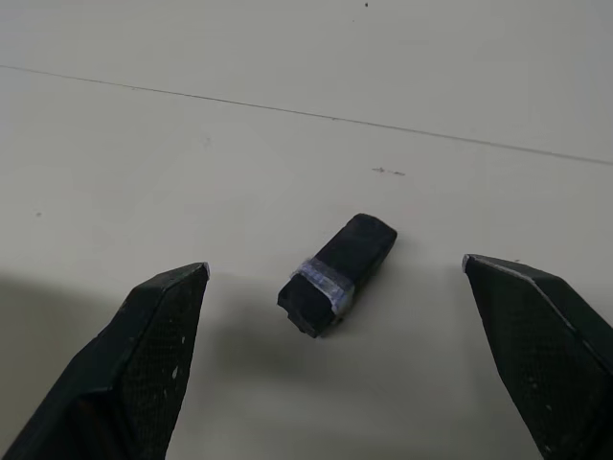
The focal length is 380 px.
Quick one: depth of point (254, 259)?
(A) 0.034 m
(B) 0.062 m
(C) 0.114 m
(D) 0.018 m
(C)
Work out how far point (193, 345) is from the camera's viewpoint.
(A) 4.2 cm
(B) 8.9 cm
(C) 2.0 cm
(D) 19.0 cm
(B)
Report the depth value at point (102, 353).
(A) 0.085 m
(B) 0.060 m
(B)
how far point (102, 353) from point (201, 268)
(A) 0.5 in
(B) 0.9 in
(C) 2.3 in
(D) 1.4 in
(D)
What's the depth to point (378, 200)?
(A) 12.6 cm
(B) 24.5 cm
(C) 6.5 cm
(A)
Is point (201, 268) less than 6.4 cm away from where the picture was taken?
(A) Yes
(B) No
(B)
